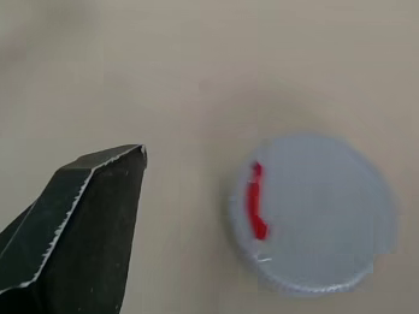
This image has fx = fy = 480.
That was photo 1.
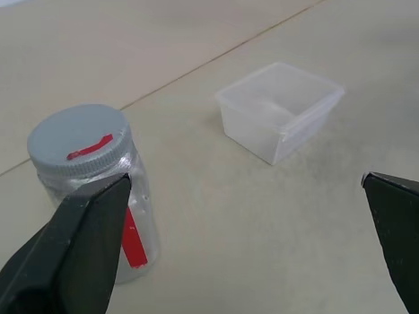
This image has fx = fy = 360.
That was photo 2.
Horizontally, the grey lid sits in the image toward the left.
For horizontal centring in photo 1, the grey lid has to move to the left.
